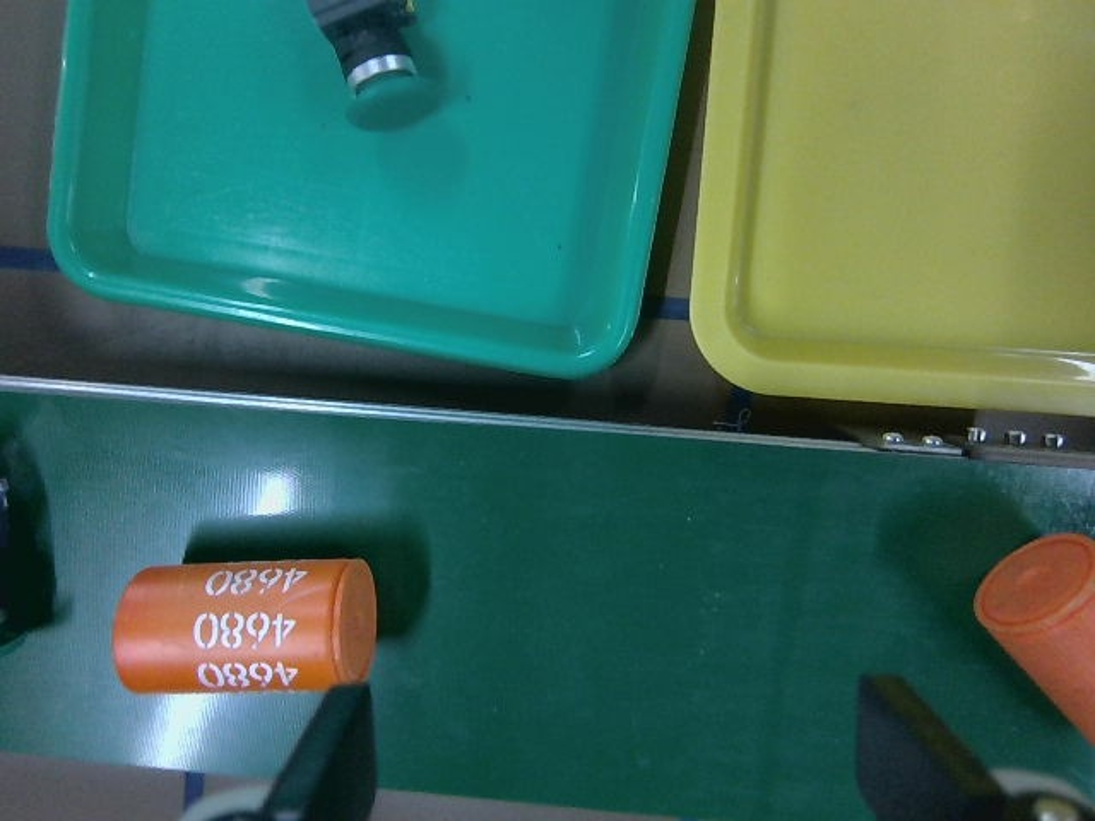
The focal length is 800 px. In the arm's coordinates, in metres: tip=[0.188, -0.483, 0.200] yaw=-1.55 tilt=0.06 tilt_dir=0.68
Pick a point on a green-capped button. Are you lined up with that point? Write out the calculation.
Green-capped button: pixel (370, 45)
Going straight down, the gripper lands at: (598, 544)
Gap right in the image ≈ -0.086 m
Gap up in the image ≈ 0.194 m
Image right, in the arm's axes = (cos(yaw), sin(yaw)) = (cos(-1.55), sin(-1.55)) = (0.021, -1.000)
Image up, in the arm's axes = (-sin(yaw), cos(yaw)) = (1.000, 0.021)
Move = gap right × image right + gap up × image up = -0.086 × (0.021, -1.000) + 0.194 × (1.000, 0.021) = (0.192, 0.090) m
Goal = tip + move = (0.188, -0.483) + (0.192, 0.090) = (0.380, -0.393) m
Length of the move = √(0.192² + 0.090²) = 0.212 m
Lined up (within 0.02 m)? 0.212 ≥ 0.02, so no
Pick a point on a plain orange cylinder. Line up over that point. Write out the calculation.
Plain orange cylinder: pixel (1046, 623)
Going straight down, the gripper lands at: (598, 544)
Gap right in the image ≈ 0.137 m
Gap up in the image ≈ -0.017 m
Image right, in the arm's axes = (cos(yaw), sin(yaw)) = (cos(-1.55), sin(-1.55)) = (0.021, -1.000)
Image up, in the arm's axes = (-sin(yaw), cos(yaw)) = (1.000, 0.021)
Move = gap right × image right + gap up × image up = 0.137 × (0.021, -1.000) + (-0.017) × (1.000, 0.021) = (-0.014, -0.137) m
Goal = tip + move = (0.188, -0.483) + (-0.014, -0.137) = (0.174, -0.620) m
Length of the move = √((-0.014)² + (-0.137)²) = 0.138 m
Lined up before the move (within 0.02 m)? 0.138 ≥ 0.02, so no
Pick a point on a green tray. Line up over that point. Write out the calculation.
Green tray: pixel (259, 223)
Going straight down, the gripper lands at: (598, 544)
Gap right in the image ≈ -0.147 m
Gap up in the image ≈ 0.132 m
Image right, in the arm's axes = (cos(yaw), sin(yaw)) = (cos(-1.55), sin(-1.55)) = (0.021, -1.000)
Image up, in the arm's axes = (-sin(yaw), cos(yaw)) = (1.000, 0.021)
Move = gap right × image right + gap up × image up = -0.147 × (0.021, -1.000) + 0.132 × (1.000, 0.021) = (0.129, 0.150) m
Goal = tip + move = (0.188, -0.483) + (0.129, 0.150) = (0.317, -0.333) m
Length of the move = √(0.129² + 0.150²) = 0.198 m
Lined up before the move (within 0.02 m)? 0.198 ≥ 0.02, so no
